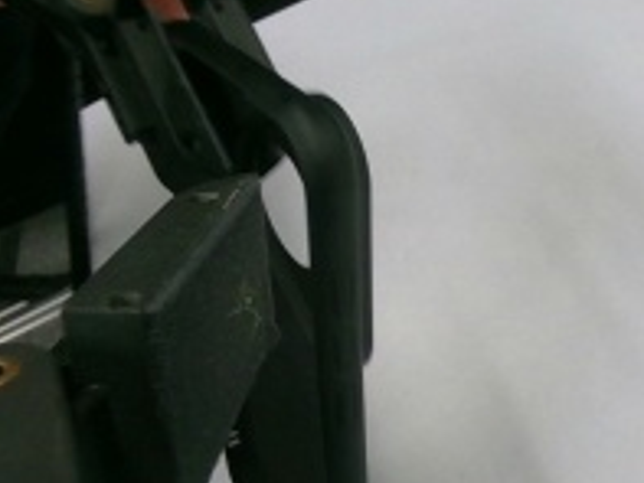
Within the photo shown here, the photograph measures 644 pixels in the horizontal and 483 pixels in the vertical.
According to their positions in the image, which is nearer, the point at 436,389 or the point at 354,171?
the point at 354,171

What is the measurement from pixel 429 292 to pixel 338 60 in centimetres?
20.0

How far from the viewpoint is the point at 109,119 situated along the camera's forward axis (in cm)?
50.8

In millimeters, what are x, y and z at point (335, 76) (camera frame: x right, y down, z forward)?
(9, -103, 447)

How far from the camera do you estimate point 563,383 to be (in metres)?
0.265

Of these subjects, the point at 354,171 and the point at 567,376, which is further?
the point at 567,376

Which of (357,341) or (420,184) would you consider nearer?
(357,341)

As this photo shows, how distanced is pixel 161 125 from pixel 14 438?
0.326 feet

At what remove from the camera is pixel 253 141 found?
0.159 m

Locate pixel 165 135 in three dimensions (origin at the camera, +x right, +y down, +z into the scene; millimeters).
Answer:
(-32, -22, 157)

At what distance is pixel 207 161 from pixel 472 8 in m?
0.330

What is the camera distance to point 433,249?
0.331 m

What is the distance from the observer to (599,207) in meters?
0.307

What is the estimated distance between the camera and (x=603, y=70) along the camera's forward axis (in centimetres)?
35.9

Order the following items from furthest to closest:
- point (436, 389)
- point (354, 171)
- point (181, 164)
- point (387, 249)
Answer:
point (387, 249) > point (436, 389) > point (181, 164) > point (354, 171)

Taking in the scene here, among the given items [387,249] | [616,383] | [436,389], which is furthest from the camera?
[387,249]

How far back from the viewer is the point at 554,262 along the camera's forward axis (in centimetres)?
30.0

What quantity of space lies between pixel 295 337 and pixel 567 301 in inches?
6.34

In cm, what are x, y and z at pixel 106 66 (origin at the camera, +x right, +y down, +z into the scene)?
(-4.5, -3.7, 16.1)

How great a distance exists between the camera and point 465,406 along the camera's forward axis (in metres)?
0.277

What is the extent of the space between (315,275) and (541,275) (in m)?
0.194

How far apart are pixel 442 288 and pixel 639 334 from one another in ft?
0.291

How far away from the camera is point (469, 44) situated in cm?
41.6
